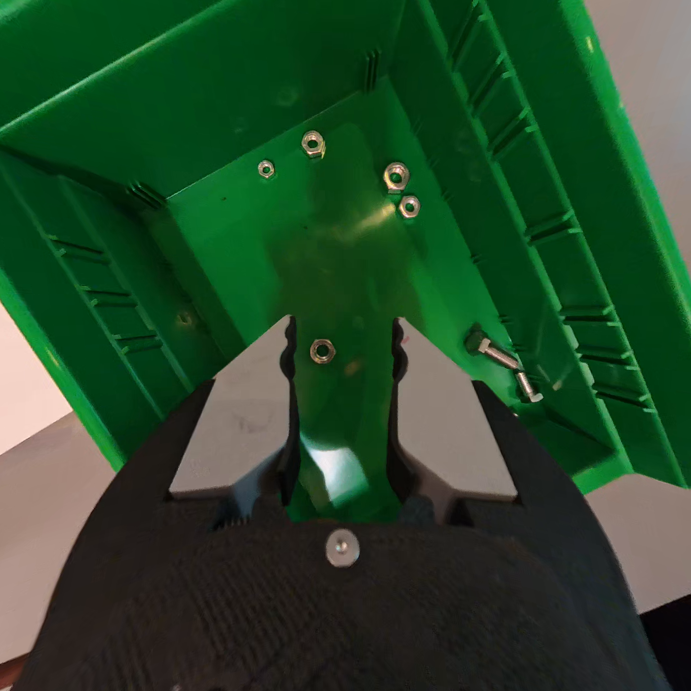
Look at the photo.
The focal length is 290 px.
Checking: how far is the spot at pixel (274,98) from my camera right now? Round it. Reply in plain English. Approximately 6 in.
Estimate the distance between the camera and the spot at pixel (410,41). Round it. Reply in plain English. I'd estimate 6 in.
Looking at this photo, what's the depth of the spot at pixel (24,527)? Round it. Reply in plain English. About 8 in.
